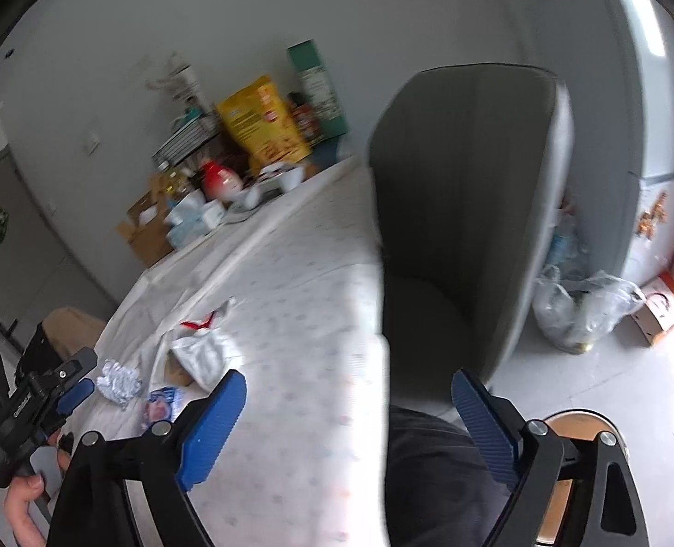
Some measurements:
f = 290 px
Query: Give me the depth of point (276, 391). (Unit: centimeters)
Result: Roughly 22.6 cm.
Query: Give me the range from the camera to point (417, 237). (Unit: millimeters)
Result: Roughly 579 mm.
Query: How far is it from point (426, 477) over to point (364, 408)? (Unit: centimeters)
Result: Roughly 8.0 cm.
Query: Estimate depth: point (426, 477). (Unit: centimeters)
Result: Roughly 17.4 cm.
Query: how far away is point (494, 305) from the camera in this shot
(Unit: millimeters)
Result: Roughly 300 mm.
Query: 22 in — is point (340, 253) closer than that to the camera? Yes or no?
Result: Yes.
